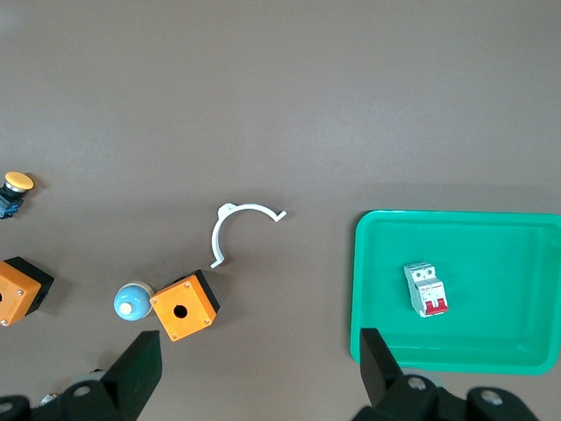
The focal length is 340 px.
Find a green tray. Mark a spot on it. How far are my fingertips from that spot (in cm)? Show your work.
Where the fingertips would meet: pixel (260, 335), depth ≈ 16.4 cm
Green tray: pixel (495, 260), depth ≈ 55.2 cm
Ahead = object depth − fingertip depth = 55.2 − 16.4 = 38.8 cm
Right of the fingertips ≈ 36.1 cm
Down from the fingertips ≈ 2.1 cm
Total distance = √(ahead² + right² + down²) = √(38.8² + 36.1² + 2.1²) = 53.0 cm
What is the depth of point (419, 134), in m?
0.533
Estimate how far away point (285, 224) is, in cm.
56.3
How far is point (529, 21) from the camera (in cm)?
50.4
